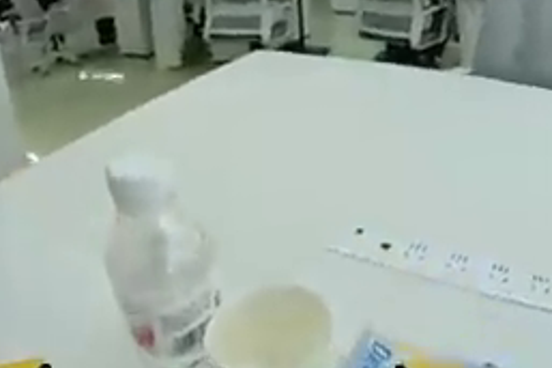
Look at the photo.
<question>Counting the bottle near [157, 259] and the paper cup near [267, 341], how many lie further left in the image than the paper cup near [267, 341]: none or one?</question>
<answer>one</answer>
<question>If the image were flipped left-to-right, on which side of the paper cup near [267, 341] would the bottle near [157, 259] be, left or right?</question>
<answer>right</answer>
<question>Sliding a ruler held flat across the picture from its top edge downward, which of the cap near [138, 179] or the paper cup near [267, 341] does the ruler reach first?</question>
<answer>the cap</answer>
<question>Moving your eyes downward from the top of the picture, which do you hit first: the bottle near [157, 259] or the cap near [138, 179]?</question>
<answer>the cap</answer>
